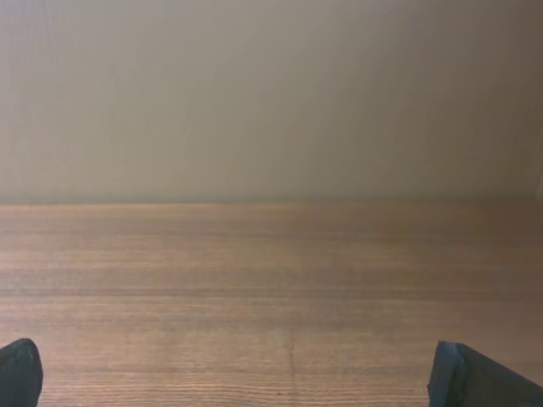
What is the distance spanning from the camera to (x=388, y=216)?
603 mm

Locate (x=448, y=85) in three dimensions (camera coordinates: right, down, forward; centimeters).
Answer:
(25.3, -16.9, 61.2)

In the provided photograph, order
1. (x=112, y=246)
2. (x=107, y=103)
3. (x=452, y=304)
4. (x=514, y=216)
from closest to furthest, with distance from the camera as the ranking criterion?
1. (x=452, y=304)
2. (x=112, y=246)
3. (x=107, y=103)
4. (x=514, y=216)

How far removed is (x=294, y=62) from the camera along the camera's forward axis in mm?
575

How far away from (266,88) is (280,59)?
0.142 feet

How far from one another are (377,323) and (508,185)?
17.03 inches

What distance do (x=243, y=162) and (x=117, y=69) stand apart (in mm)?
219

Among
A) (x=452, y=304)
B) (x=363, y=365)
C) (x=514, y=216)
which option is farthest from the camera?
(x=514, y=216)

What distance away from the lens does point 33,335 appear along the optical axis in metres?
0.351

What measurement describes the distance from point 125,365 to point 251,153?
37.0 cm

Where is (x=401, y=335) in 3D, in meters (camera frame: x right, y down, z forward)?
(0.116, 0.118, 0.376)

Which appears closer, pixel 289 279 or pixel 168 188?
pixel 289 279

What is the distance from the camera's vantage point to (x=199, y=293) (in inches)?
16.51

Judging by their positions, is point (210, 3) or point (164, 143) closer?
point (210, 3)

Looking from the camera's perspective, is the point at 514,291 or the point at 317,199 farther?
the point at 317,199

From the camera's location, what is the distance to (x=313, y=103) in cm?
60.1

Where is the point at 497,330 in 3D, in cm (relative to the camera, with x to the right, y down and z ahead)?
(20.7, 11.6, 39.0)

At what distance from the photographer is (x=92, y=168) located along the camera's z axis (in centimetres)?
60.2

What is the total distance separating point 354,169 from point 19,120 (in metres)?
0.497

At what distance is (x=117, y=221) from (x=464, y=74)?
1.751 ft

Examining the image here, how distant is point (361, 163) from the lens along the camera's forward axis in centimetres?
64.6

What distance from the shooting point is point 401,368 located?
1.119 ft

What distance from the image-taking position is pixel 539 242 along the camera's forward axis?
0.550m
